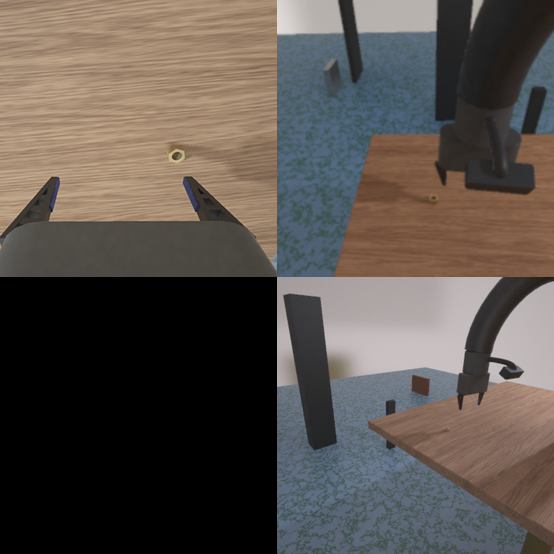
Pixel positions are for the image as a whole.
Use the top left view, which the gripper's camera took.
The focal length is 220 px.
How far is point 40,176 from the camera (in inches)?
9.30

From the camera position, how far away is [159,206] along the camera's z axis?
0.284 metres

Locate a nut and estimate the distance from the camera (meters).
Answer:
(177,156), 0.245 meters

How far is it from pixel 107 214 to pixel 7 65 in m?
0.203

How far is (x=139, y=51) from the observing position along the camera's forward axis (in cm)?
18.7

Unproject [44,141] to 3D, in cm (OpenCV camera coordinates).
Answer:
(-9.6, 0.3, 21.5)

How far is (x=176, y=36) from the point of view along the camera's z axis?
7.33 inches

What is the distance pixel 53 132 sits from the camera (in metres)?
0.212

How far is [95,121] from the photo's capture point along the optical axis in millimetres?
213

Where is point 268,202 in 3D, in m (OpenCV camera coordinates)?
(0.158, 0.079, 0.306)

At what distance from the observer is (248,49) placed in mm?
202

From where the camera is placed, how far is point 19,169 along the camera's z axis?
0.747 ft
